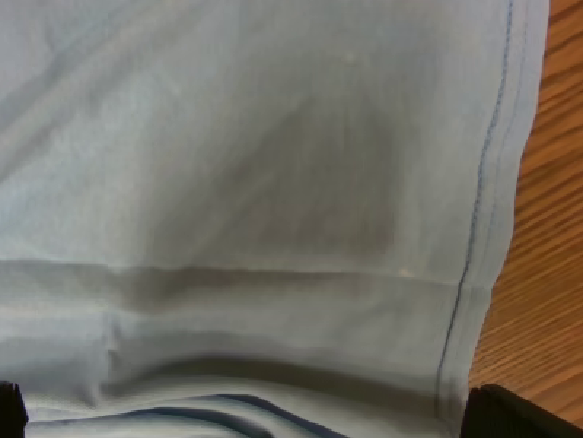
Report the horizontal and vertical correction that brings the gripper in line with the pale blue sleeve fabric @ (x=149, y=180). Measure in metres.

Left 0.039m, up 0.011m

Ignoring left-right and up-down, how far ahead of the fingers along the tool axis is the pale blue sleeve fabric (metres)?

0.114m

